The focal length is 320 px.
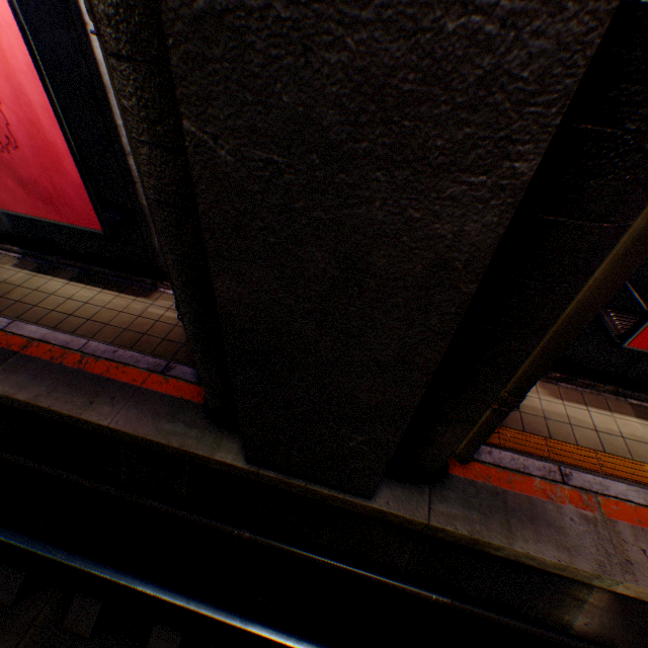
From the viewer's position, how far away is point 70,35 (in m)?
3.83

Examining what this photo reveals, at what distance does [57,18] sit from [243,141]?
4.47 m

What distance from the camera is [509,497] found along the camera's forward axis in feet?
12.6

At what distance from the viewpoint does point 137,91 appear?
71.5 inches

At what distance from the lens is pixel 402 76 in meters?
1.17

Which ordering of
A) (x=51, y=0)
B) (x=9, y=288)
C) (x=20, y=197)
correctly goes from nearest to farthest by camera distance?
1. (x=51, y=0)
2. (x=20, y=197)
3. (x=9, y=288)

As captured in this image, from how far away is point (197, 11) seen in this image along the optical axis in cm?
119

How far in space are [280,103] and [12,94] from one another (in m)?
4.57

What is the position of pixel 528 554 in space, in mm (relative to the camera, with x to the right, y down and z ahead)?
(2188, 2470, 3475)

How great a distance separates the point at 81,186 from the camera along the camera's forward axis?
4371 mm

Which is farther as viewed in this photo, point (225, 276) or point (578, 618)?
point (578, 618)

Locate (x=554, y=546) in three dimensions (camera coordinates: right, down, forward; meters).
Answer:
(2.49, 2.40, 3.50)

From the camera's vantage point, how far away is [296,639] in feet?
11.3

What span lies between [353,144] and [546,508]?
452cm

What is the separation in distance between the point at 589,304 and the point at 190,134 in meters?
2.77

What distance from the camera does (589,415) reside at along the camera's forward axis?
477 cm

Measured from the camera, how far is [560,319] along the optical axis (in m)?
2.54

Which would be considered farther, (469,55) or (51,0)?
(51,0)

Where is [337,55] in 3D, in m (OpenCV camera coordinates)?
(0.05, -0.97, 1.17)

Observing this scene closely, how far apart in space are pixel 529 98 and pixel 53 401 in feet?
18.4

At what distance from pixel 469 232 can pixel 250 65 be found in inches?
44.6

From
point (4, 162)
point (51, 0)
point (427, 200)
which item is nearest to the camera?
point (427, 200)

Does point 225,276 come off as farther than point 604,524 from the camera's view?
No
